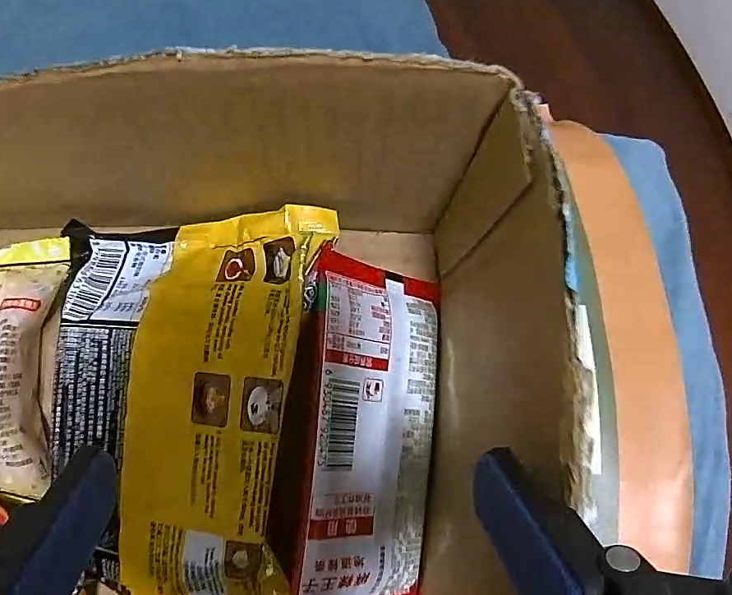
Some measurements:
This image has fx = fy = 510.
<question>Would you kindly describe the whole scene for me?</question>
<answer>An open cardboard box with rough, worn edges holds several packets with printed labels, including a yellow and black one and a red and white one. Blue and orange material lies around the outside of the box, with a dark reddish-brown surface beyond it. The tips of a gripper reach in from the bottom of the view.</answer>
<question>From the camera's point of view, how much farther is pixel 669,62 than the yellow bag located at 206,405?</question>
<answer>about 52.1 in</answer>
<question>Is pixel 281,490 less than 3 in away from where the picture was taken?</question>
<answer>no</answer>
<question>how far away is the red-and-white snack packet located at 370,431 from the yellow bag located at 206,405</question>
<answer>about 2.4 in</answer>
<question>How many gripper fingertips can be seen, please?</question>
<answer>Two fingertips</answer>
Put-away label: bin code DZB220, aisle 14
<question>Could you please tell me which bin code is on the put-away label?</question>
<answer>DZB220</answer>
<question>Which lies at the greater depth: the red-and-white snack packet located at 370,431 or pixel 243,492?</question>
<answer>the red-and-white snack packet located at 370,431</answer>
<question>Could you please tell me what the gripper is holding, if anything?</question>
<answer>The gripper is open and doesn't appear to be holding anything.</answer>
